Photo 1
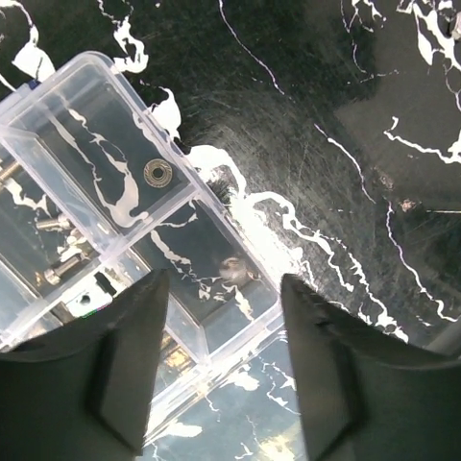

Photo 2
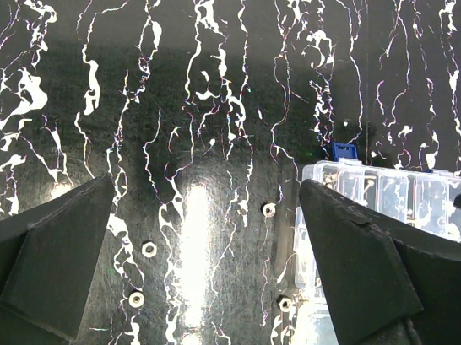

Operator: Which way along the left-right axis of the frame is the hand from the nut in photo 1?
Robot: right
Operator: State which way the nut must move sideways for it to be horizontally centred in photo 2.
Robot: right
